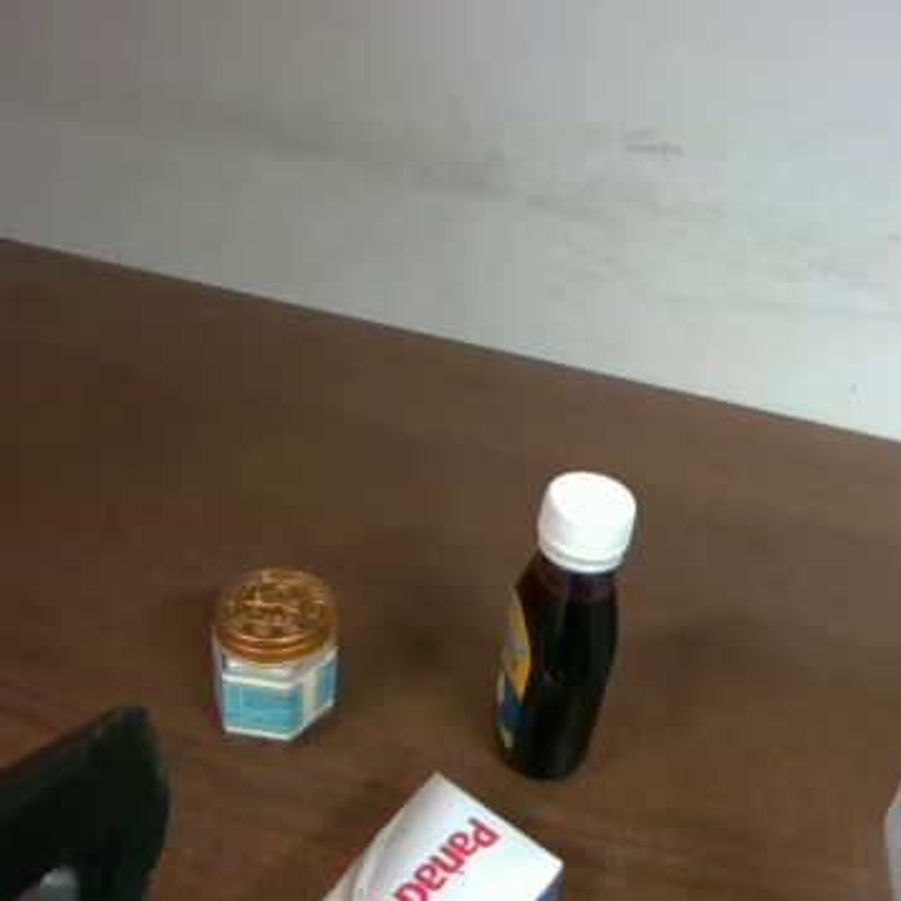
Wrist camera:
In the camera image, is it false that the dark bottle at (561, 609) isn't on the small gold-lidded jar at (276, 606)'s right?
=> yes
Which way, leftward or rightward in the camera's view, must the white cap at (591, 508) be slid to knock into the small gold-lidded jar at (276, 606)?
=> leftward
Would taping a card over the right half of the image leave the white cap at (591, 508) mostly uncovered?
=> no
